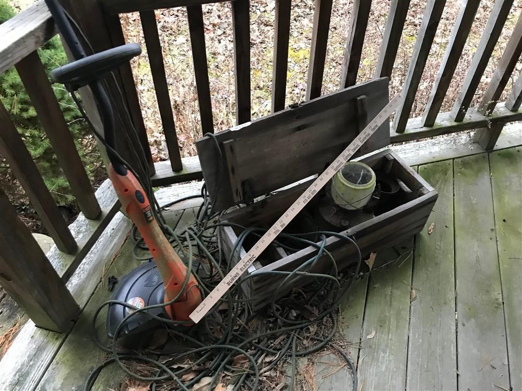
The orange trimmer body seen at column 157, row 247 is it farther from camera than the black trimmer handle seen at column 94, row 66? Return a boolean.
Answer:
True
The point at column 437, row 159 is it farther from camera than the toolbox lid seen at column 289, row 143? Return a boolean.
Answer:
True
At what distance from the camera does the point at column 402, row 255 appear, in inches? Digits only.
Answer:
82.6
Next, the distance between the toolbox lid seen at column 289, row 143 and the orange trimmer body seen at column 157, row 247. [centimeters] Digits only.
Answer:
58.9
